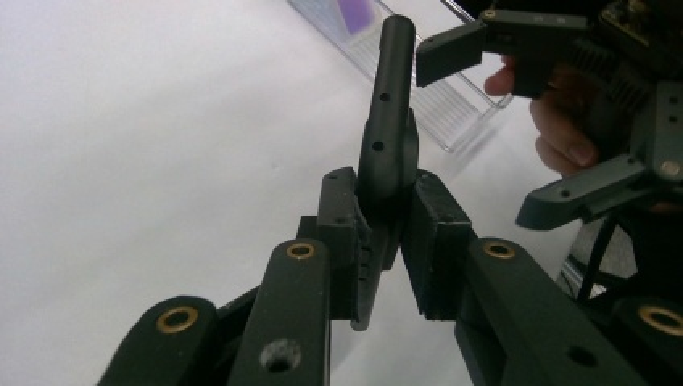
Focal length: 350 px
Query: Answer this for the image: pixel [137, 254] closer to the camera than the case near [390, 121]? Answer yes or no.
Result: No
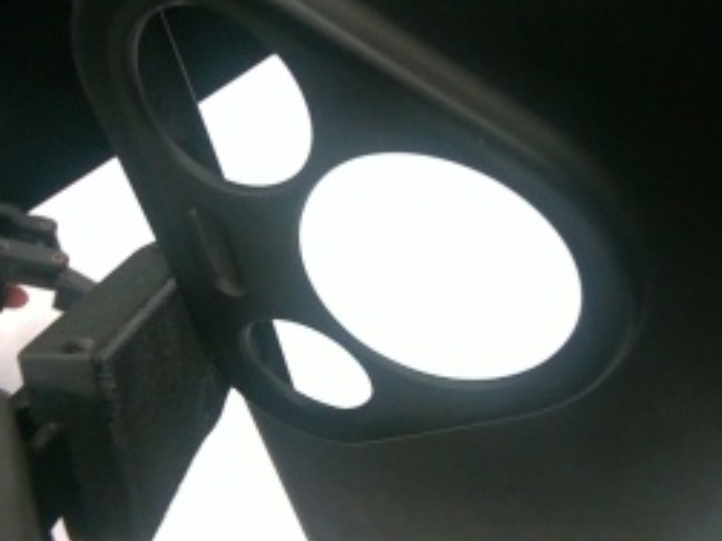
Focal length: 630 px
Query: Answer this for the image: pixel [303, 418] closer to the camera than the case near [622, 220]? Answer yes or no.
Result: No
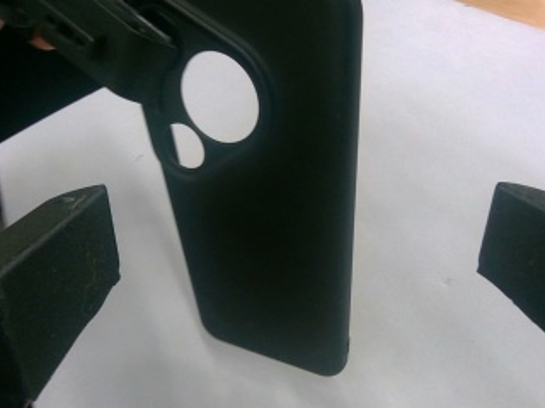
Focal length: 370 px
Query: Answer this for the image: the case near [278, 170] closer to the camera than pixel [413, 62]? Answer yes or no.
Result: Yes
